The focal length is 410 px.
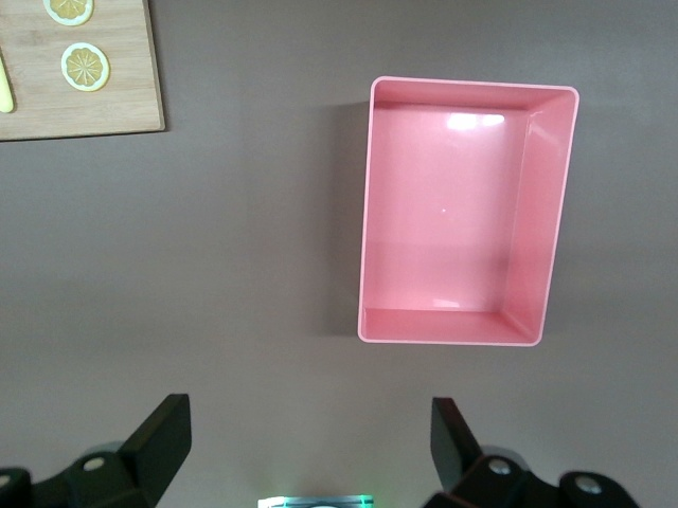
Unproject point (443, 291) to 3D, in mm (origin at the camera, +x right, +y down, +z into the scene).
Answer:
(154, 55, 623)

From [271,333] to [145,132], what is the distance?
0.340m

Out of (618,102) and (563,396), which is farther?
(563,396)

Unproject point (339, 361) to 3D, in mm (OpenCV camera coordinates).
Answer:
(-3, 166, 642)

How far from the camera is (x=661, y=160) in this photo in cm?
58.5

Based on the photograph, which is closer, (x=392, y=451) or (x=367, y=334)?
(x=367, y=334)

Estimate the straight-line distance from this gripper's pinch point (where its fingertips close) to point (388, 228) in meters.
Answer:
0.455

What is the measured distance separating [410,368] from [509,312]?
173mm

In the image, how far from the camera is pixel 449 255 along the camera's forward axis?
611 mm

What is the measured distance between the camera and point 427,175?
1.919 feet

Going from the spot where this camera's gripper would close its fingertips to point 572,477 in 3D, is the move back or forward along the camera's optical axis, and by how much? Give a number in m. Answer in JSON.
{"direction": "back", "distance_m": 0.065}

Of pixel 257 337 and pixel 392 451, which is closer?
pixel 257 337

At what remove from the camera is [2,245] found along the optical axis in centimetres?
59.0

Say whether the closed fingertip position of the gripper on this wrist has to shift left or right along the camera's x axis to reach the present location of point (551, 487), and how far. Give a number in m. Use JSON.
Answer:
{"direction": "right", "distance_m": 0.064}

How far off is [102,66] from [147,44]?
0.066 m

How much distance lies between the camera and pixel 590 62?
556 millimetres

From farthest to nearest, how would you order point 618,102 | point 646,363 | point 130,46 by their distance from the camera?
point 646,363
point 618,102
point 130,46

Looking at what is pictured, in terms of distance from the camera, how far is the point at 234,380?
645 millimetres

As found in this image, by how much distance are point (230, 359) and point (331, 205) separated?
0.285m

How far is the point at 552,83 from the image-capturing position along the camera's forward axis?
56.0 cm

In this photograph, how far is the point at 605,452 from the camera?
0.688 meters

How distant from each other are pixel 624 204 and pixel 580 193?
0.233 ft

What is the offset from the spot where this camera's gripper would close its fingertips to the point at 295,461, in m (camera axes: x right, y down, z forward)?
(-0.067, 0.285, 0.516)

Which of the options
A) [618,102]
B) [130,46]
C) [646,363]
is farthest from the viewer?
[646,363]

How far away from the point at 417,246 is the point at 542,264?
0.169 meters

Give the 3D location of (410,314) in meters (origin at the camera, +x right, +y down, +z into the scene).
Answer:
(0.102, 0.088, 0.610)

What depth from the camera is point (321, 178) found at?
58.2 cm
